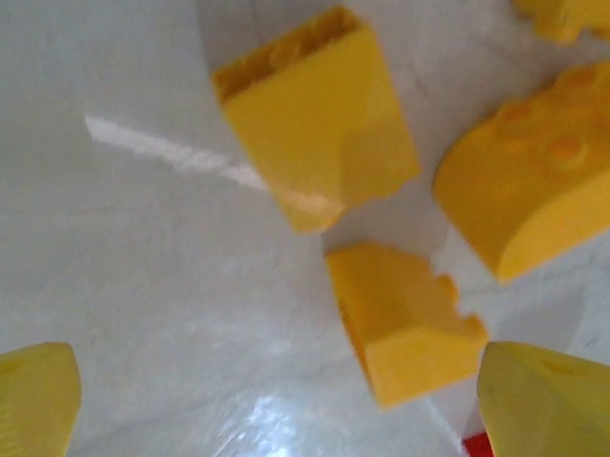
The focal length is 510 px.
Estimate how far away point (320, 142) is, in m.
0.10
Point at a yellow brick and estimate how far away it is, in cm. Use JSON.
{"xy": [567, 161], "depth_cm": 10.5}
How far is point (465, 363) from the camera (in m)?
0.13
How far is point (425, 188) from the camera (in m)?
0.14
